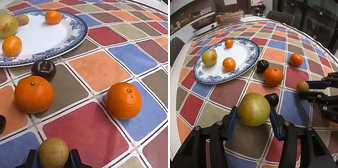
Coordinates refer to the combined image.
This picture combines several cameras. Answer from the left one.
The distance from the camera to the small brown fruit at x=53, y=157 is 97 mm.
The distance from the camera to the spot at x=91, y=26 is 296 mm.
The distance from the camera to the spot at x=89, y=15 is 342 mm.
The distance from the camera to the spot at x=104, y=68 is 208 mm.
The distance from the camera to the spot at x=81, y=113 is 155 mm.
